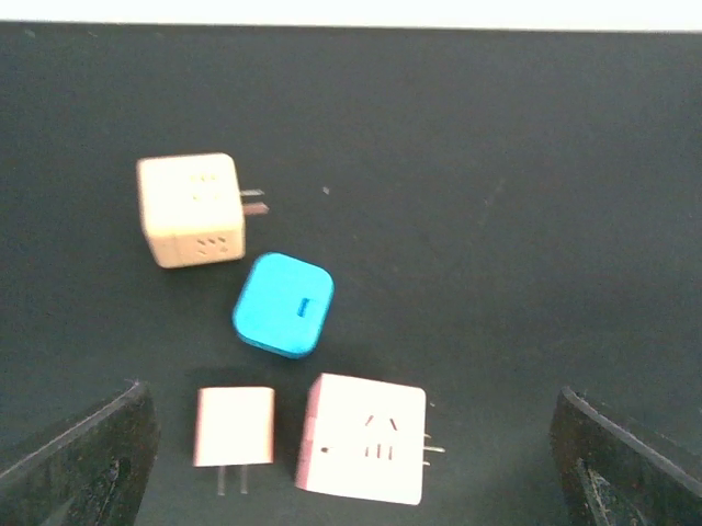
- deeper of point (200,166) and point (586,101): point (586,101)
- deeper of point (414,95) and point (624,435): point (414,95)
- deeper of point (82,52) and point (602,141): point (602,141)
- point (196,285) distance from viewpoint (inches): 11.9
